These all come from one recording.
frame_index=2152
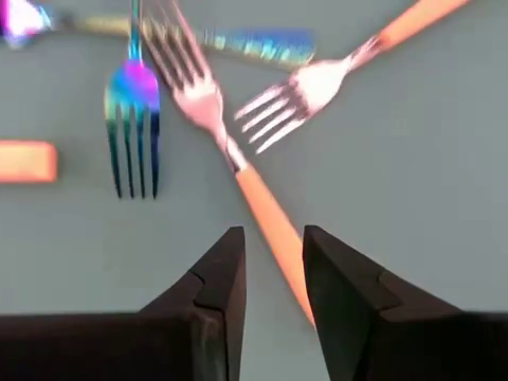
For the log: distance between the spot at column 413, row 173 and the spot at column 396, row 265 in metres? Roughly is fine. About 0.05 m, straight-line.
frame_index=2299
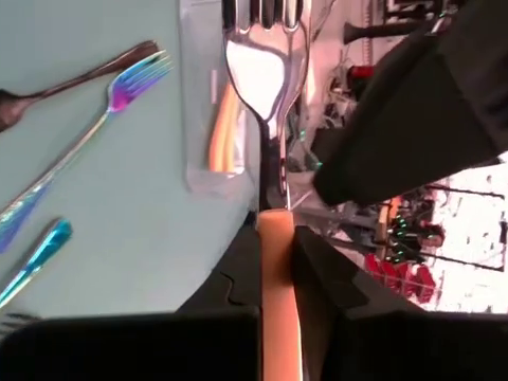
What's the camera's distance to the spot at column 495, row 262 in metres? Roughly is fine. About 3.58 m.
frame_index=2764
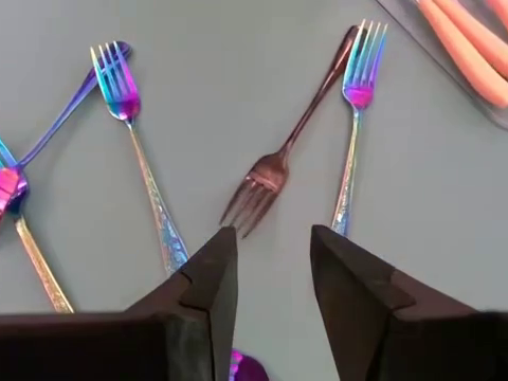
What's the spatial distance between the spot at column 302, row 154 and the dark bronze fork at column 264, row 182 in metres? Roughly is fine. Approximately 0.04 m.
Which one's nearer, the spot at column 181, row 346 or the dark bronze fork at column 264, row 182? the spot at column 181, row 346
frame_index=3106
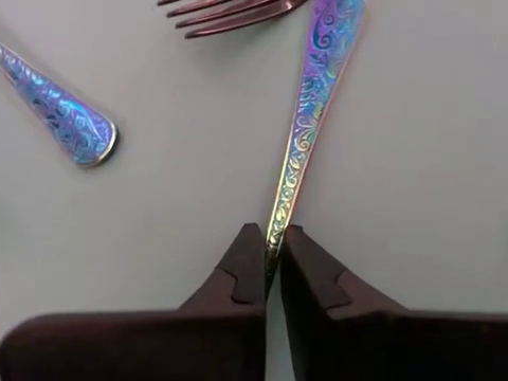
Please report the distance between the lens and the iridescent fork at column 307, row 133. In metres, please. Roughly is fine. The camera is 0.10 m from the iridescent fork at column 307, row 133.
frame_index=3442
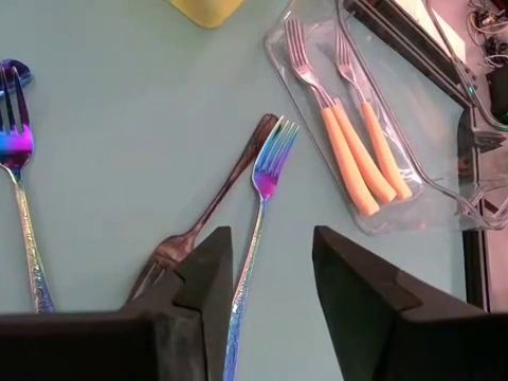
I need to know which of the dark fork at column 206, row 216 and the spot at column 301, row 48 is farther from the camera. The spot at column 301, row 48 is farther.
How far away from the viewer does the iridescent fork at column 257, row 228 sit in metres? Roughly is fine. About 0.26 m.
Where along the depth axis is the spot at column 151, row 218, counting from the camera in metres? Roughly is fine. It's about 0.22 m away.
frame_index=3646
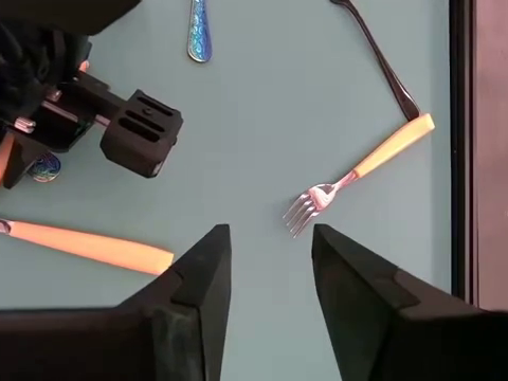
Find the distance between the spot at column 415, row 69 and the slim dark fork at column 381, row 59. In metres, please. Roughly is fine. 0.05 m
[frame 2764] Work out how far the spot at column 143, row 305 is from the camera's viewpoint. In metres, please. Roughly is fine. I'd say 0.06 m.
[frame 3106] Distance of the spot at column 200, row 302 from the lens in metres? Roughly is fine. I'd say 0.06 m.
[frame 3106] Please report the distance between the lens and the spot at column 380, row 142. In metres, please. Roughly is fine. Looks like 0.10 m.
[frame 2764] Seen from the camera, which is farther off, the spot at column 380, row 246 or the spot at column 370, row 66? The spot at column 370, row 66 is the more distant one.
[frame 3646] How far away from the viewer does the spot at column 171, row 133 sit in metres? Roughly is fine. Roughly 0.18 m.
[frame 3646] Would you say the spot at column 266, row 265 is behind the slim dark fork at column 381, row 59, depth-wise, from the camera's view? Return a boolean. False
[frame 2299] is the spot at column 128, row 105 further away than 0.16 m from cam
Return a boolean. True
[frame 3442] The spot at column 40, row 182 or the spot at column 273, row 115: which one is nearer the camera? The spot at column 40, row 182 is nearer the lens.
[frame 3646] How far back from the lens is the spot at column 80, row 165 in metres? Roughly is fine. I'd say 0.24 m.
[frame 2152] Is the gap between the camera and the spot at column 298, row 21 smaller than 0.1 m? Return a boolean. False
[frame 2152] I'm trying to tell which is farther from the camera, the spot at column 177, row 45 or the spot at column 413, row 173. The spot at column 413, row 173 is farther.
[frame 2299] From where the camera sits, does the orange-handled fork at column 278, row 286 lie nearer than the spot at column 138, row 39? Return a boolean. True
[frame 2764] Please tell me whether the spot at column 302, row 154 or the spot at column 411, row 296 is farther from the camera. That's the spot at column 302, row 154.
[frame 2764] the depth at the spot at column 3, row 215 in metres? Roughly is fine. Close to 0.21 m.
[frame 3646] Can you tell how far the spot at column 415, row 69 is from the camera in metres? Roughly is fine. I'd estimate 0.37 m.
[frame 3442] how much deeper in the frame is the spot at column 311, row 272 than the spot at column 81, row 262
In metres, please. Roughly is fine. The spot at column 311, row 272 is 0.09 m farther back.
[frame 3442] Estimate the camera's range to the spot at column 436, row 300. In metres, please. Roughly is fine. Somewhere near 0.06 m.
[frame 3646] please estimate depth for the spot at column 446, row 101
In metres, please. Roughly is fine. It's about 0.39 m away.
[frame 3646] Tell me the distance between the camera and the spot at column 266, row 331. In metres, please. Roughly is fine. Roughly 0.30 m.
